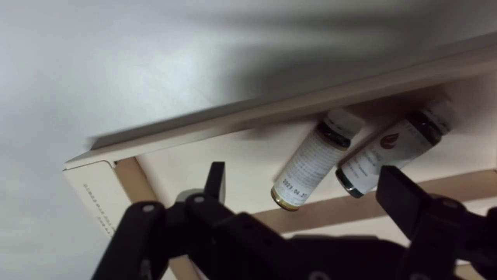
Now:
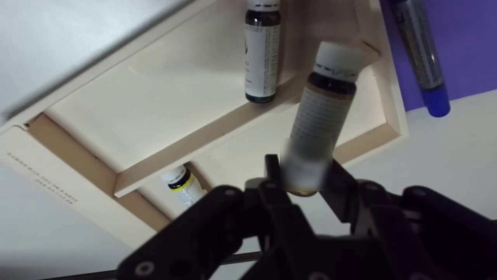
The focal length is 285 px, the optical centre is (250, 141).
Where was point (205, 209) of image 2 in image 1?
on the gripper
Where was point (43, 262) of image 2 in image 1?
out of view
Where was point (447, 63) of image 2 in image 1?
out of view
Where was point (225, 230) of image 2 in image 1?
on the gripper
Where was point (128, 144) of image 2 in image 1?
hidden
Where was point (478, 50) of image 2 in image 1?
out of view
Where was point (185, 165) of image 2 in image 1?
hidden
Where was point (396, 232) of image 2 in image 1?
on the gripper
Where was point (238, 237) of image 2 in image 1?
on the gripper
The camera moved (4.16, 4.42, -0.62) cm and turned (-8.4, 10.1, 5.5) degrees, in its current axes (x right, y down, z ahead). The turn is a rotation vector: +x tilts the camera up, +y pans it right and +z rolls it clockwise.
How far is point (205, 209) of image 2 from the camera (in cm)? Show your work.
In image 1: it moves with the camera, so can't triangulate
Depth ≈ 10.7 cm
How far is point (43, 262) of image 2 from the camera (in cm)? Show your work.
In image 1: out of view, so can't triangulate
Depth ≈ 32.5 cm
